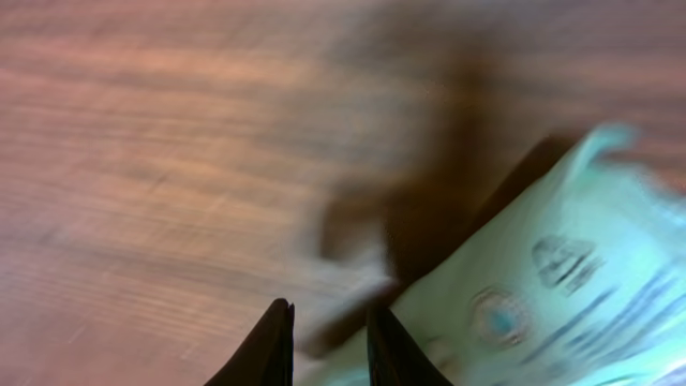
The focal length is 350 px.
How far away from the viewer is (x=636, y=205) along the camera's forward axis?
0.268 feet

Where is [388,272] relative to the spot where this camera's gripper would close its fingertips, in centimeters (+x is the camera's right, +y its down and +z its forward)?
(1.5, -0.9, 1.4)

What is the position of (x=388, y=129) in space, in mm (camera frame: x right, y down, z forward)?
(13, -17, 94)

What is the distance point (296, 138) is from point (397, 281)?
0.05 m

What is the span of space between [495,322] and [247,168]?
84 mm

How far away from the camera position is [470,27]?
81 millimetres

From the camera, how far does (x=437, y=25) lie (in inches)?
3.25

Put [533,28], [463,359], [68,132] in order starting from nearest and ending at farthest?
[533,28] < [463,359] < [68,132]

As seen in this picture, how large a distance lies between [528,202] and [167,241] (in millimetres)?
119

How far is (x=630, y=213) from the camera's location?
0.08 metres

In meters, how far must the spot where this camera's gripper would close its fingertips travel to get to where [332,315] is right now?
0.03

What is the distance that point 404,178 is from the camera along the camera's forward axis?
9.7 centimetres

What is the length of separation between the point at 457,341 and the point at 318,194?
0.190ft

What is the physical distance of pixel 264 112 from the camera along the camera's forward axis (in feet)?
0.33

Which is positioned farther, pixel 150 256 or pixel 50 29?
pixel 150 256

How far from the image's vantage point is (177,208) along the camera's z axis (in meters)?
0.12

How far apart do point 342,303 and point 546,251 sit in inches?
2.49

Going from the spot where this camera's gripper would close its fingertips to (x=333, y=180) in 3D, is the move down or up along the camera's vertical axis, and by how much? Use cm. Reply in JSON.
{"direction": "up", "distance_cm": 3.8}

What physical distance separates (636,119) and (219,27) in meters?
0.11

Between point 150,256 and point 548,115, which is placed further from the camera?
point 150,256

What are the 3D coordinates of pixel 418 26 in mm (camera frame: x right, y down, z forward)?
(19, -40, 84)

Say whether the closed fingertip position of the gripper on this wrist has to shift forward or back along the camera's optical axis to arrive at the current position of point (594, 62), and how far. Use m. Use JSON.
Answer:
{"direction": "back", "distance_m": 0.017}

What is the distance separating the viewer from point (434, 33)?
8.3cm

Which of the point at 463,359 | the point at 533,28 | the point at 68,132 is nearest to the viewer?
the point at 533,28

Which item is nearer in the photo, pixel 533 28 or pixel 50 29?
pixel 533 28

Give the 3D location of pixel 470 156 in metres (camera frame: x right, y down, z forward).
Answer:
(0.034, -0.009, 0.091)

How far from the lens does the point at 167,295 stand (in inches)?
5.36
